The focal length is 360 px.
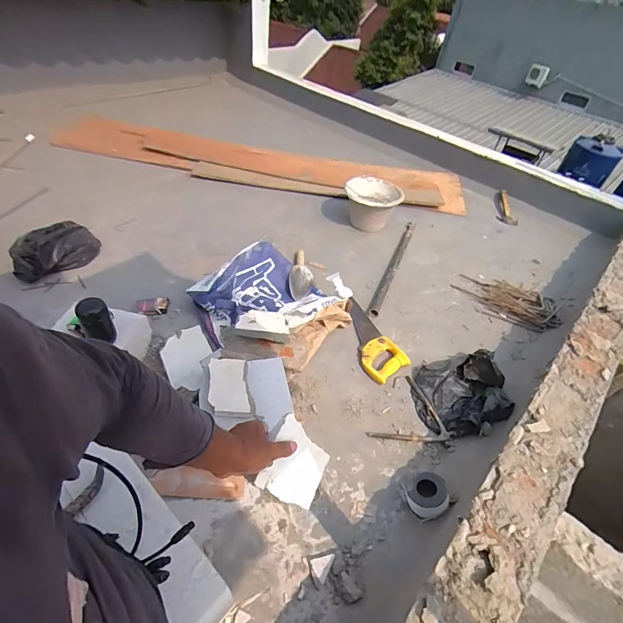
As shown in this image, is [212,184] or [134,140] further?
[134,140]

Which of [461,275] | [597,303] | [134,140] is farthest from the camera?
[134,140]

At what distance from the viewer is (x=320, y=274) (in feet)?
4.556

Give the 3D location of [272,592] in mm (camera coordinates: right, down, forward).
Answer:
(-73, 527, 682)

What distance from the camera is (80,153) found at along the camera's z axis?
1.781 metres

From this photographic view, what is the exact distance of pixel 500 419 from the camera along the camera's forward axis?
0.933 m

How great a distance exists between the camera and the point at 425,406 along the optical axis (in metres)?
0.986

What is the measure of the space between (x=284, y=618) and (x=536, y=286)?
1337 mm

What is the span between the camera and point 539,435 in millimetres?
775

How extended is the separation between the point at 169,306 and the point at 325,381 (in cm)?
56.2

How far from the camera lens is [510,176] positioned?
6.076ft

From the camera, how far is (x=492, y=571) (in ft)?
1.916

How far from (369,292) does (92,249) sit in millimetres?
973

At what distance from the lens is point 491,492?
2.246 ft

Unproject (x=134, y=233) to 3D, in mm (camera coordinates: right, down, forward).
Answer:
(-684, -300, 1403)

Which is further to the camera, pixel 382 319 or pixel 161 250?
pixel 161 250

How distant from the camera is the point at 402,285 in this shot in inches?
53.55

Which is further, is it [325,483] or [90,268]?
[90,268]

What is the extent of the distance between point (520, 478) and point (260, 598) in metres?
0.545

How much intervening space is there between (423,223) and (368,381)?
93.8 cm

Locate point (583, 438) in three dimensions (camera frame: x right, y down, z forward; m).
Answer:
(0.589, 0.274, 0.786)

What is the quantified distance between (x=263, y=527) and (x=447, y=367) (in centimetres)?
64.1

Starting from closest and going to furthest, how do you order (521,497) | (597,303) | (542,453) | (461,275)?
(521,497) → (542,453) → (597,303) → (461,275)
